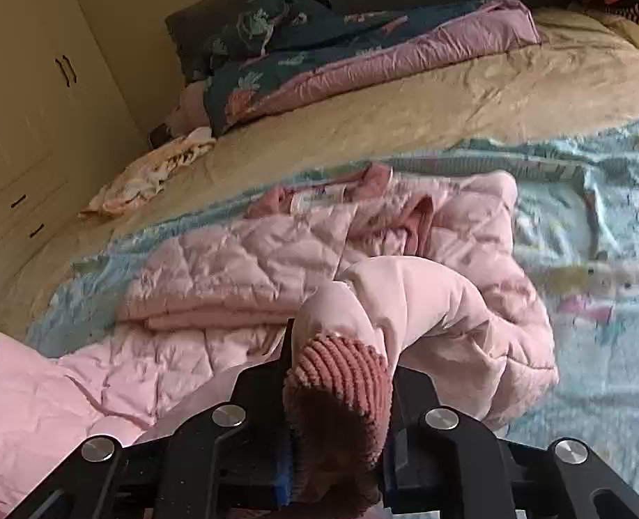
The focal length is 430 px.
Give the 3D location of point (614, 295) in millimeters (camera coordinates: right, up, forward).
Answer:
(261, -37, 315)

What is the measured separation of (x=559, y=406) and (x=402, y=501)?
0.258 m

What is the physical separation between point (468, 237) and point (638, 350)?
202mm

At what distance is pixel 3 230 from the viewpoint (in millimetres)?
1884

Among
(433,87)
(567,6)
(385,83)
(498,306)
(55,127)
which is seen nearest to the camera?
(498,306)

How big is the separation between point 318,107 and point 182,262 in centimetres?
90.3

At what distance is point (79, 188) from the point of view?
2396 mm

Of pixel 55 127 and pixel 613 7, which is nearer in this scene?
pixel 613 7

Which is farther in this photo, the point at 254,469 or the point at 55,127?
the point at 55,127

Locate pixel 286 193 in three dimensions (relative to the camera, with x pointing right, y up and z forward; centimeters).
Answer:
(-5.7, 11.1, 71.5)

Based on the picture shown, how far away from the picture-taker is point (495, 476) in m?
0.063

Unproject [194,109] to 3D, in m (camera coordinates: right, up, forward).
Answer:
(-0.534, 0.626, 1.681)

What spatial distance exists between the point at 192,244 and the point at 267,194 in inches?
6.37

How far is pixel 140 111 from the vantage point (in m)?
2.794

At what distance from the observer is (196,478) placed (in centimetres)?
6.4

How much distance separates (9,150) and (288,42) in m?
1.744

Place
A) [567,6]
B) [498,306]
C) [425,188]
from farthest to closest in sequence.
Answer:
[567,6] → [425,188] → [498,306]

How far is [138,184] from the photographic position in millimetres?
1270

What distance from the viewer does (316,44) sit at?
1463 mm

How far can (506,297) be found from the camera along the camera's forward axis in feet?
1.121

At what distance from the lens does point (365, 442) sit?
79 millimetres

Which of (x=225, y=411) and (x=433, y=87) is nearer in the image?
(x=225, y=411)

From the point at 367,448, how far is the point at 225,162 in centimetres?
120.1
